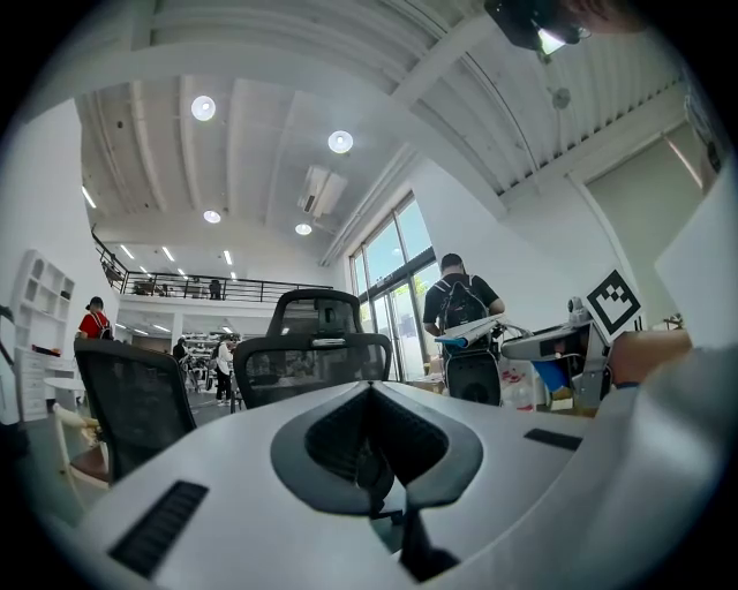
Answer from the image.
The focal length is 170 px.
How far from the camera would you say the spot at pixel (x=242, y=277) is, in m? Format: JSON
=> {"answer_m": 4.74}
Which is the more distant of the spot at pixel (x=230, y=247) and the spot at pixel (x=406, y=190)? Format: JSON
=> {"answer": "spot at pixel (x=230, y=247)"}
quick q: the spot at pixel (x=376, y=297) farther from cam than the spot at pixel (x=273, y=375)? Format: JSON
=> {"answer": true}
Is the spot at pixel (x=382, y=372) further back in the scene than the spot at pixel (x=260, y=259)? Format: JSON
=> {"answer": false}
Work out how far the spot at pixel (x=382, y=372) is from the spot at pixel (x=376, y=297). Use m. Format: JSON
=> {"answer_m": 4.23}
